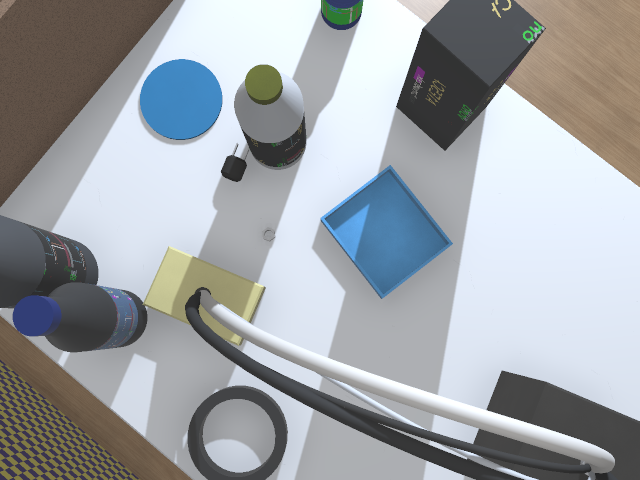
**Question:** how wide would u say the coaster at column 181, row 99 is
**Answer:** 8.7cm

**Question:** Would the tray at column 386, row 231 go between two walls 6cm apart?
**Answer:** No

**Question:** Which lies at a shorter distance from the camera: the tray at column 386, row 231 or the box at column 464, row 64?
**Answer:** The box

